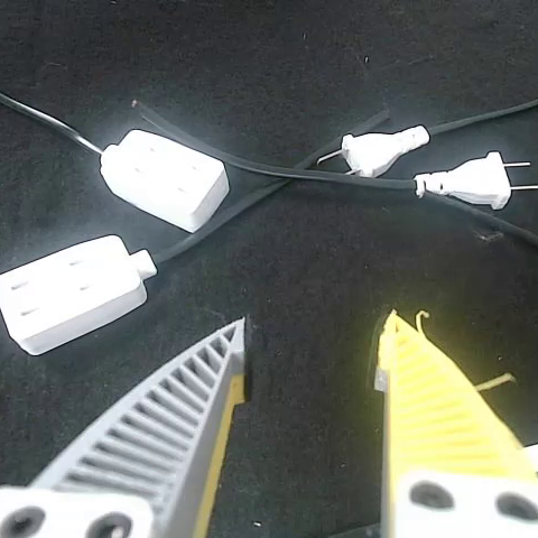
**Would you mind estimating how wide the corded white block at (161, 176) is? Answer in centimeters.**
~3.2 centimeters.

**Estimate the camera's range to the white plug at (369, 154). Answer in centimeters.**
~22.7 centimeters.

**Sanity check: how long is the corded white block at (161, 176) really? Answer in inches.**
~2.2 inches.

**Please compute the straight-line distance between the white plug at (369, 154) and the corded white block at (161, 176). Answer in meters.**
~0.090 meters.

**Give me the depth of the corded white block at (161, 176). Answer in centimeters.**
~21.3 centimeters.

